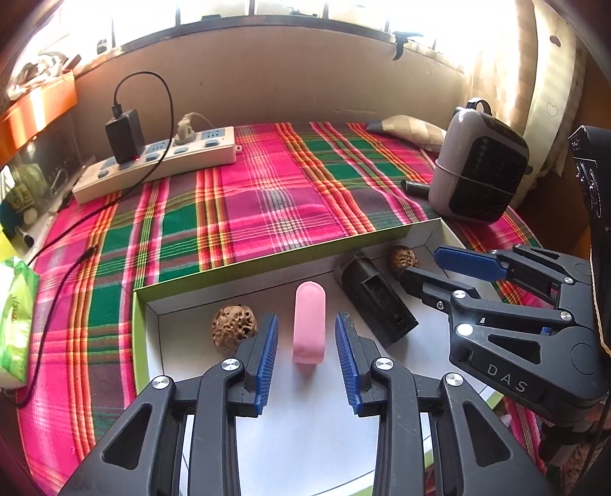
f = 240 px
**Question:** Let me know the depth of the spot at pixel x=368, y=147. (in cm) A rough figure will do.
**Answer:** around 34 centimetres

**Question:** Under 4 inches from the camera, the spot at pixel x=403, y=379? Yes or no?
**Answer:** yes

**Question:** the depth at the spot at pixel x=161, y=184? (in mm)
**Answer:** around 239 millimetres

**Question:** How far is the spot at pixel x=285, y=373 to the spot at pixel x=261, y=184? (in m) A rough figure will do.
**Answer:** around 0.19 metres

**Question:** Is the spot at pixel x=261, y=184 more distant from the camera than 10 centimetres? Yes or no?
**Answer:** yes

